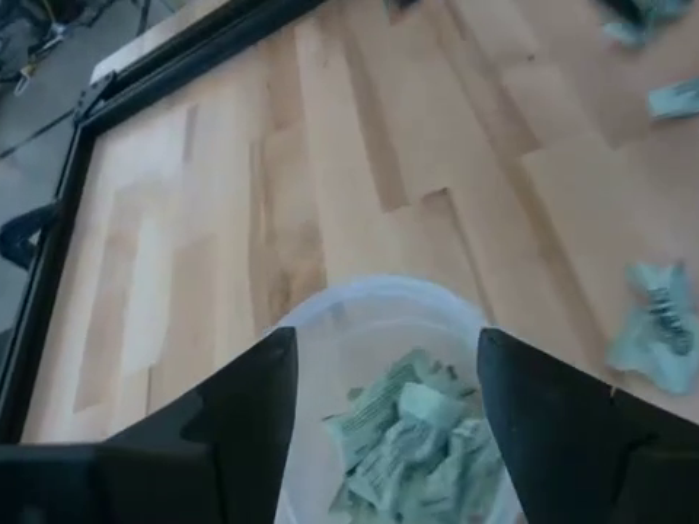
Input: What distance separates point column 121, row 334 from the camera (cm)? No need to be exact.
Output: 36 cm
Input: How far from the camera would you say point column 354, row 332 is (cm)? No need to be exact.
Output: 19 cm
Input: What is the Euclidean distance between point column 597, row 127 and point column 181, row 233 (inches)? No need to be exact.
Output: 12 in
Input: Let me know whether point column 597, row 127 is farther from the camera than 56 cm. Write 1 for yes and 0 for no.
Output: 0
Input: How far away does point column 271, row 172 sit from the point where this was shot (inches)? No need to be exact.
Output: 15 in
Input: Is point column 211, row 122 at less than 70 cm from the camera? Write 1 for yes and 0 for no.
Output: 1
